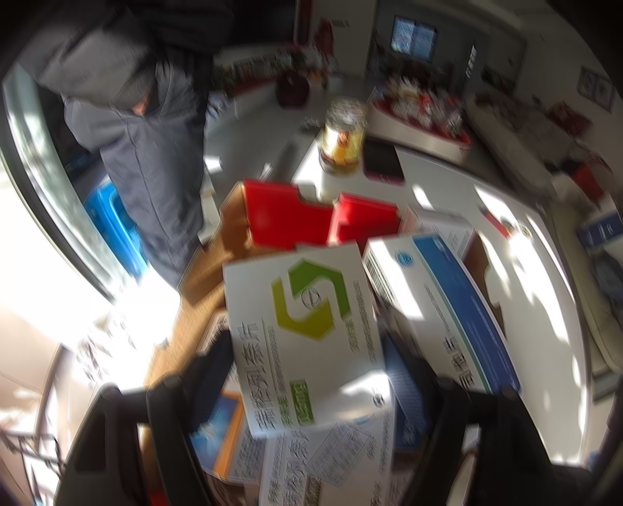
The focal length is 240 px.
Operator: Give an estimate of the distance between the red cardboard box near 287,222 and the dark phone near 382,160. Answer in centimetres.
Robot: Around 27.7 centimetres
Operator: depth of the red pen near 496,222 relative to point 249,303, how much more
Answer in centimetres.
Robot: Around 23.7 centimetres
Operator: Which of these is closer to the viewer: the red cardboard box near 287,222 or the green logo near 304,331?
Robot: The green logo
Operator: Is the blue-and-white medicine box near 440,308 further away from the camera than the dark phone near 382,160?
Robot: No
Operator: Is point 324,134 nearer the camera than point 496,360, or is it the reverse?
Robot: Point 496,360
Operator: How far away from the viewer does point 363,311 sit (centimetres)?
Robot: Around 10.2 centimetres
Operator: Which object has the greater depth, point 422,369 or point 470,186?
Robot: Point 470,186
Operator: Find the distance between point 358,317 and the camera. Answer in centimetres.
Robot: Around 10.2 centimetres
